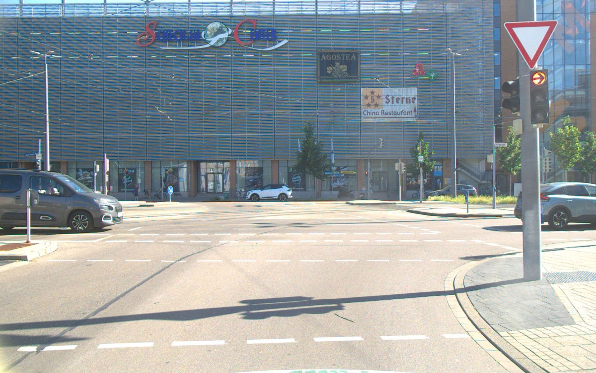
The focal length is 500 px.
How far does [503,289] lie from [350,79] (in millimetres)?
56633

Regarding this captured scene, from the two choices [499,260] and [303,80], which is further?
[303,80]

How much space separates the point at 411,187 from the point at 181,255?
54.6m

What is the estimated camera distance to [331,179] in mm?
63106

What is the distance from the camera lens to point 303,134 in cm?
6256

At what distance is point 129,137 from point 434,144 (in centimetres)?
3820

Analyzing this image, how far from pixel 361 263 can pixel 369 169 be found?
183 ft

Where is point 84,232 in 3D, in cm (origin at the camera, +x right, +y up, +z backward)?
(-654, -140, -1501)

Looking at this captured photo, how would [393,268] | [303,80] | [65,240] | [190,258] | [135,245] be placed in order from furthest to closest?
[303,80] > [65,240] > [135,245] > [190,258] > [393,268]

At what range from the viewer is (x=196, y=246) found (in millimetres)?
11770

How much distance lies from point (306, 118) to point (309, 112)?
0.87m

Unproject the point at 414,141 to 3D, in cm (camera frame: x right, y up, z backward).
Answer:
(1391, 502, -6238)

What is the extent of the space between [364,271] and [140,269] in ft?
13.0

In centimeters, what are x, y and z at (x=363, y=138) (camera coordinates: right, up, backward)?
(758, 538, -6245)

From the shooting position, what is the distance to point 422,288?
755 cm

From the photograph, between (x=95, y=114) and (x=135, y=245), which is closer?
(x=135, y=245)

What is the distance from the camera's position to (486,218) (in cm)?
2107

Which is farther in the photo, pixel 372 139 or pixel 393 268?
pixel 372 139

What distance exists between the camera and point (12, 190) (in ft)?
47.8

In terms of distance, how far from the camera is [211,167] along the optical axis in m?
65.4

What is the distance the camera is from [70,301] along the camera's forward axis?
6.50m

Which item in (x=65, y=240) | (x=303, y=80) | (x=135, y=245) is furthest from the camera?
(x=303, y=80)

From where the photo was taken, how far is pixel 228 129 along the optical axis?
206ft
